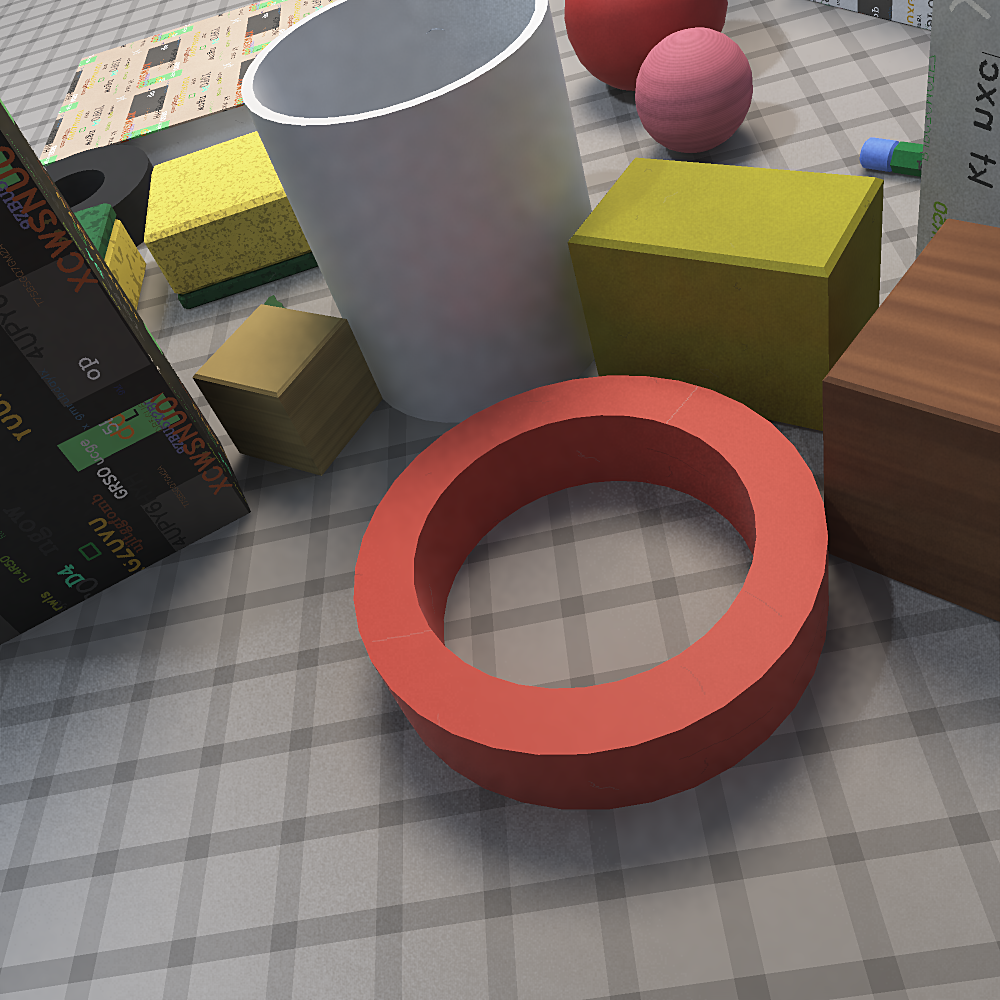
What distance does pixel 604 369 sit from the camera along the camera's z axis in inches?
10.98

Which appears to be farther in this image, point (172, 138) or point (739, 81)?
point (172, 138)

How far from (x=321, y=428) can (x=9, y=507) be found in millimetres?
83

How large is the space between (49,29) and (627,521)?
0.58 metres

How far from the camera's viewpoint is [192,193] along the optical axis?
1.177 feet

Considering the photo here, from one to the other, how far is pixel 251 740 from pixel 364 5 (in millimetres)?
198

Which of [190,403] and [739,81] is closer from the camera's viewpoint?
[190,403]

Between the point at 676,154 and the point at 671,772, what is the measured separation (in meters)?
0.24

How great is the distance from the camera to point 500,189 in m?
0.24

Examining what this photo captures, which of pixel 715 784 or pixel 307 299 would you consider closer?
pixel 715 784

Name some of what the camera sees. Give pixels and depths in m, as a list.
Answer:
- block (731, 278): 0.231 m
- mug (434, 190): 0.235 m

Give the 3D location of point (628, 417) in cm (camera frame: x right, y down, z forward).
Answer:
(3.1, -2.0, 24.1)

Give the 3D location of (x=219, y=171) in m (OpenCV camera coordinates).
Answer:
(-0.103, -0.120, 0.365)

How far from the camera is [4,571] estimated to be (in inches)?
10.32

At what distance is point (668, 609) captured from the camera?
23.0 centimetres

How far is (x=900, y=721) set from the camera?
0.20 metres

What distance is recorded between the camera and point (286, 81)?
0.882 ft

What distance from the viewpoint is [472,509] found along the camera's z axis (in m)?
0.25
